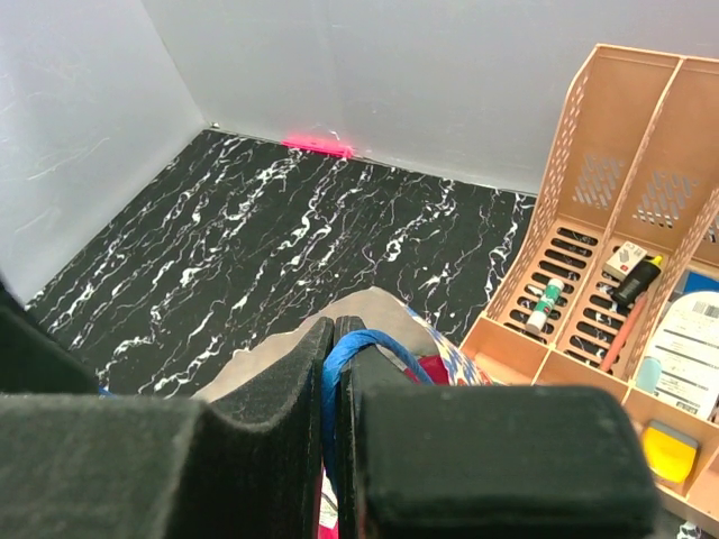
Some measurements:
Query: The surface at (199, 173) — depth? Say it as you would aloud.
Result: Nine hundred five millimetres
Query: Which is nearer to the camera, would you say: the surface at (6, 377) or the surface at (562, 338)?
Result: The surface at (6, 377)
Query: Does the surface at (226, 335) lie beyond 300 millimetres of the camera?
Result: Yes
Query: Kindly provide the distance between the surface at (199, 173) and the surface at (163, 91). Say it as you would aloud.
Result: One hundred ninety-two millimetres
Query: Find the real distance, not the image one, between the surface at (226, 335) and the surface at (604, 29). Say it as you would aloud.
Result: Six hundred thirty-three millimetres
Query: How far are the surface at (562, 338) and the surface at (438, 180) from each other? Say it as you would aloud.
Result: Three hundred forty-eight millimetres
